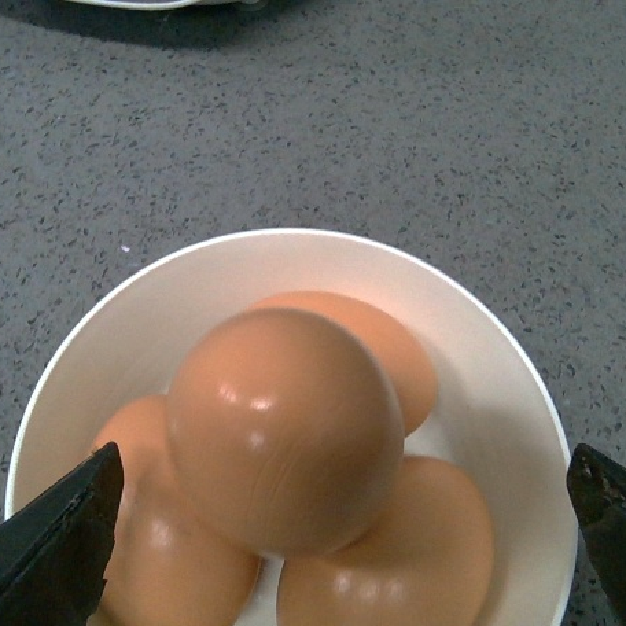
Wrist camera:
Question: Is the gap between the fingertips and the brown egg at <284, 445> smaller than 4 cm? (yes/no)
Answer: yes

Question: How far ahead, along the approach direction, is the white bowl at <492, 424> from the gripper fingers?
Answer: about 2.3 cm

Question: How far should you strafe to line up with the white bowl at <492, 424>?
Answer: right by 3.9 cm

